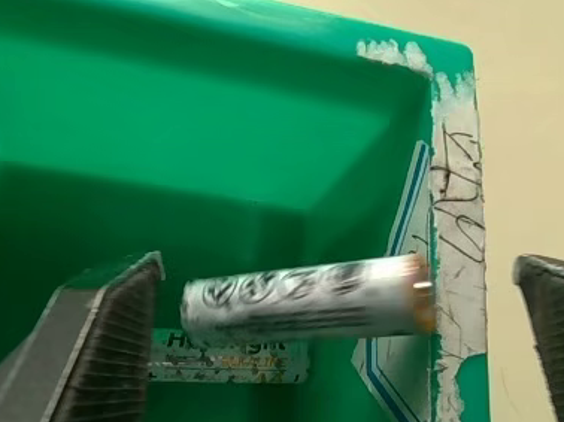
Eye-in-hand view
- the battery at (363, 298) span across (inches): 0.5
